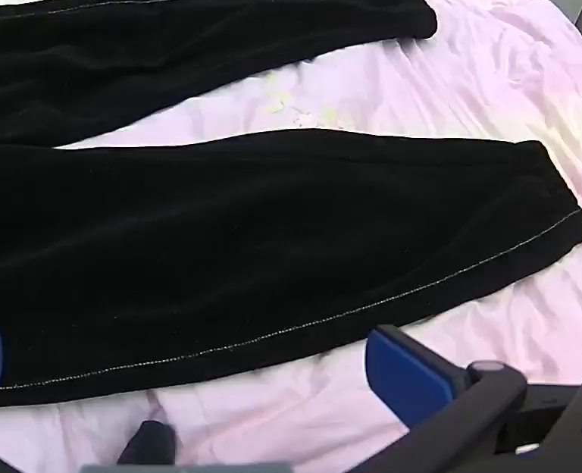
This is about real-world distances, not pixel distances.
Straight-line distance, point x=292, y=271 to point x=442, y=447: 36.6 centimetres.
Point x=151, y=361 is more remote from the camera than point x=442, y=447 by 30.5 centimetres.
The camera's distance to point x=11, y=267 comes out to 39.1 centimetres.
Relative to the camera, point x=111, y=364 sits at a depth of 36.9 centimetres.
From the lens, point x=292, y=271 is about 43.8 centimetres away.
